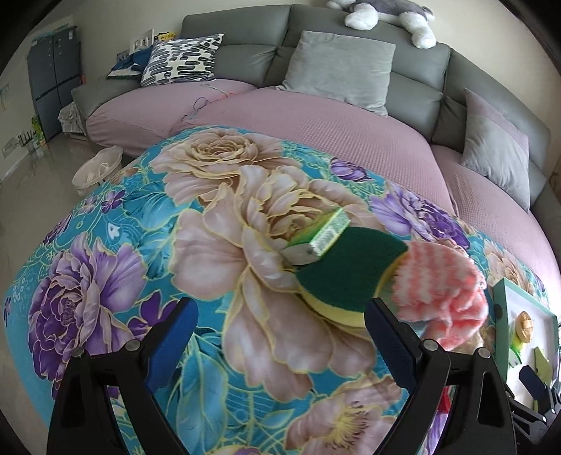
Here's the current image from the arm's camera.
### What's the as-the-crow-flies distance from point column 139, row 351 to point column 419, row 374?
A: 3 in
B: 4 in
B

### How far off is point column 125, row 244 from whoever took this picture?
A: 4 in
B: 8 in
B

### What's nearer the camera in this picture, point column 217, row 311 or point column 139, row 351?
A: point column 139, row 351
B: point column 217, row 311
A

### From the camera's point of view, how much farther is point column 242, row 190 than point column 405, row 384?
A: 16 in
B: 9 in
B

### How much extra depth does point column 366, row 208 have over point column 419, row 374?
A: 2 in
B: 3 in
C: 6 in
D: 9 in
D

